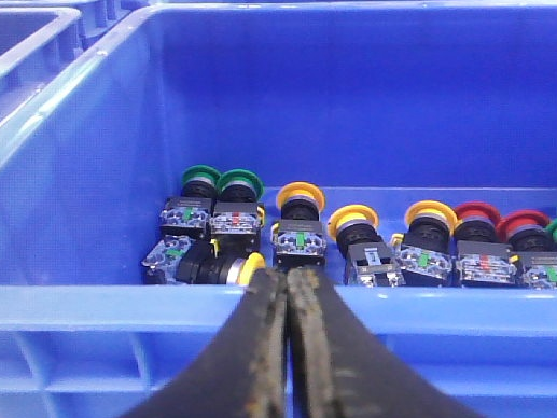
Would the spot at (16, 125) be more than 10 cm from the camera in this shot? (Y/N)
Y.
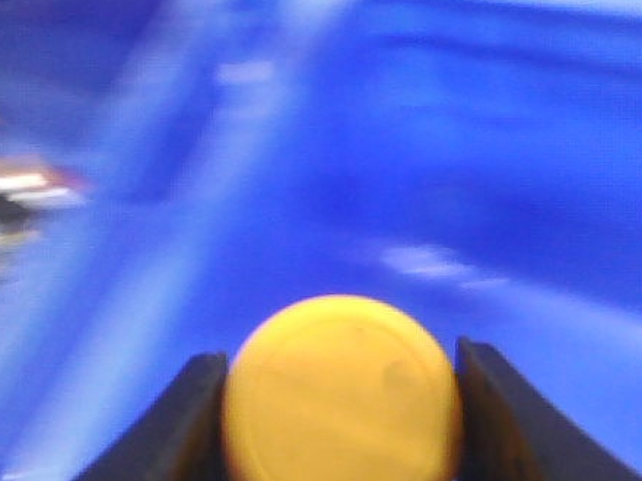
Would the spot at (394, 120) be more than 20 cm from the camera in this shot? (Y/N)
Y.
